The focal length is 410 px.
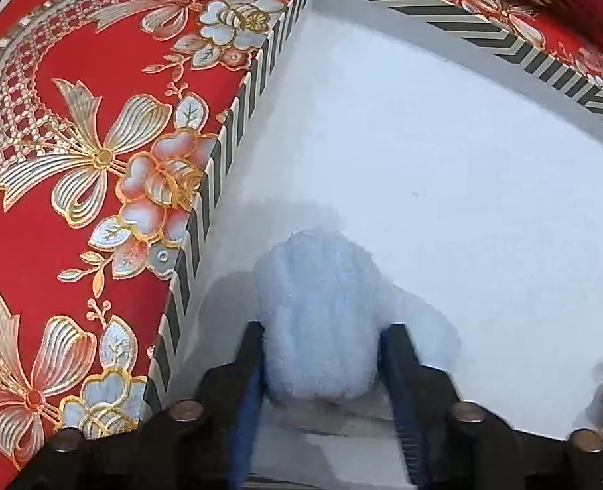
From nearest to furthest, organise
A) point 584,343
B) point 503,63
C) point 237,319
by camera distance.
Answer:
point 237,319
point 584,343
point 503,63

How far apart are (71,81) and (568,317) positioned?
274 millimetres

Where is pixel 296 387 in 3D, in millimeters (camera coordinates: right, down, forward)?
(-2, 38, 104)

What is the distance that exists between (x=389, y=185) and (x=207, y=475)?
0.462 ft

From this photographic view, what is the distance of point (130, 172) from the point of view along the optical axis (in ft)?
0.52

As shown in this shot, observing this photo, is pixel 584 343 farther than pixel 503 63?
No

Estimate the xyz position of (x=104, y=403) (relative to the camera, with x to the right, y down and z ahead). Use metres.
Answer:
(-0.074, 0.059, 0.132)

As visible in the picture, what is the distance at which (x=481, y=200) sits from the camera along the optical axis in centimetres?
18.2

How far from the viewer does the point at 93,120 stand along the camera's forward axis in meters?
0.16

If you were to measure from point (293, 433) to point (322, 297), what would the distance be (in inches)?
2.39

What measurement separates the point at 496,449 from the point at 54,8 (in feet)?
0.90

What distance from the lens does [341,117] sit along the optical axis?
7.11 inches

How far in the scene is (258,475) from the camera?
13.2 cm

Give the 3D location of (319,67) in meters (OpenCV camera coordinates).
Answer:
(0.008, -0.087, 0.187)

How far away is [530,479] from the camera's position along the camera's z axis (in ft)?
0.20

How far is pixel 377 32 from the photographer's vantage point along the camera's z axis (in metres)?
0.20

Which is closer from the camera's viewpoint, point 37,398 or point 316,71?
point 37,398

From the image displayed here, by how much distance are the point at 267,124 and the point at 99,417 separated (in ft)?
0.45

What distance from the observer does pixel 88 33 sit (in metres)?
0.17

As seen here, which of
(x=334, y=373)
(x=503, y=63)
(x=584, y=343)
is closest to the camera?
(x=334, y=373)

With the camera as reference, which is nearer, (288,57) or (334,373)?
(334,373)

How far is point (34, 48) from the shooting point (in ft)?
0.55
